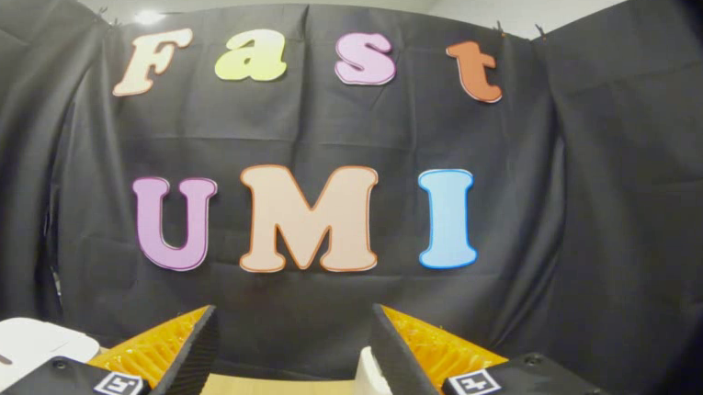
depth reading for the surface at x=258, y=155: 0.787 metres
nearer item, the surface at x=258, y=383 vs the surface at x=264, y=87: the surface at x=258, y=383
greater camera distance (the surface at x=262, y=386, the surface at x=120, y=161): the surface at x=120, y=161
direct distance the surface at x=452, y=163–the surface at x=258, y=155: 0.588 metres
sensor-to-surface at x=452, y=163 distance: 0.890 metres
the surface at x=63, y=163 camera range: 0.571 metres
